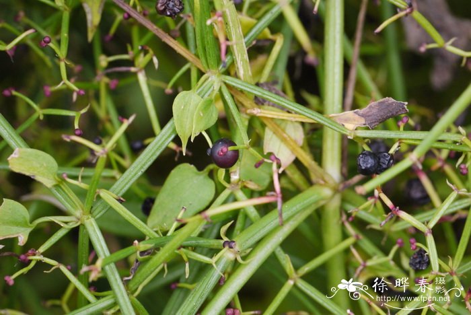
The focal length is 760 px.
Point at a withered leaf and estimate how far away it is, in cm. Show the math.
Pixel: (371, 114)
Opposite edges: (334, 120), (406, 105)
Apparent size = √((406 - 334)² + (120 - 105)²) = 74 px
Physical size ≈ 1.2 cm
Distance from the camera = focal length · physical size / apparent size = 760 · 1.2 / 74 = 12.3 cm
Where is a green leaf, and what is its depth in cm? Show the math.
Pixel: (181, 196)
Opposite edges: (149, 226), (206, 173)
Apparent size = √((206 - 149)² + (226 - 173)²) = 78 px
Physical size ≈ 1.3 cm
Distance from the camera = focal length · physical size / apparent size = 760 · 1.3 / 78 = 12.7 cm
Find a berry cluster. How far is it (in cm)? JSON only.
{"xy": [373, 162], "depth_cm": 12.7}
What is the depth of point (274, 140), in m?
0.134
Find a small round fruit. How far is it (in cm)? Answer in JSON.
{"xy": [224, 153], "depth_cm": 12.0}
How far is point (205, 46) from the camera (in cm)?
12.3
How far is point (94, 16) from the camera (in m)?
0.140
